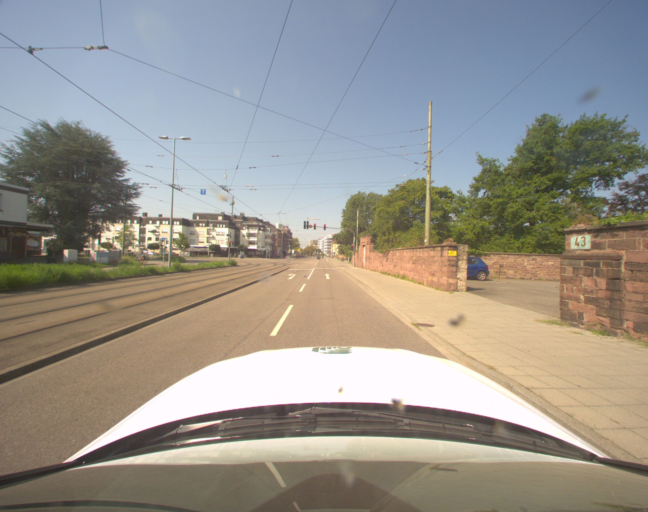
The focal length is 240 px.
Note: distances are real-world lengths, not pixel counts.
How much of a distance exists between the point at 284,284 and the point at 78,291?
8.20 metres

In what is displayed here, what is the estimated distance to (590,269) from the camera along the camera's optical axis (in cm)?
477

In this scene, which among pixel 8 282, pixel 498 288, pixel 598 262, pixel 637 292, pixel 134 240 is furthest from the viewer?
pixel 134 240

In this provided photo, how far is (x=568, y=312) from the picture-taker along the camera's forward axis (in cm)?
519

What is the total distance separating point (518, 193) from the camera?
24.4 m

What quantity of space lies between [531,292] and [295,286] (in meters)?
10.6

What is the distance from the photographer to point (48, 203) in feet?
97.1

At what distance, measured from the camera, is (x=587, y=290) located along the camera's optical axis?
15.8 feet

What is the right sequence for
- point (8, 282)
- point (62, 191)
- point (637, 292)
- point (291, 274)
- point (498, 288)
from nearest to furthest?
point (637, 292)
point (8, 282)
point (498, 288)
point (291, 274)
point (62, 191)

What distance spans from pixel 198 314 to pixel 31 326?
2.97 metres

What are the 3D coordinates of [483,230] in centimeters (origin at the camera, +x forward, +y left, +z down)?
(2799, -1791, -276)

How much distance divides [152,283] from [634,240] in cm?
1586

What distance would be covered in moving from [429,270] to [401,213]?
2126 centimetres

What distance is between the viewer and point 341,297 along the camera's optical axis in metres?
8.89

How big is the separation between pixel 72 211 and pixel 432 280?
1769 inches

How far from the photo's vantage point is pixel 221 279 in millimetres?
14268

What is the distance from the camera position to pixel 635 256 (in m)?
4.18

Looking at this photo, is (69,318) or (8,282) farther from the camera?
(8,282)

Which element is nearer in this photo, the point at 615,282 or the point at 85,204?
the point at 615,282

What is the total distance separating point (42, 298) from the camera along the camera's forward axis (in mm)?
7565

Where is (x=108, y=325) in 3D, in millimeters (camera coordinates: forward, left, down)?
(5117, 4650, 1467)

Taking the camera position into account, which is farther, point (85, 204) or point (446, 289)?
point (85, 204)

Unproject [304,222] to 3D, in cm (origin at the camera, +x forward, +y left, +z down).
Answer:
(3379, 332, -448)
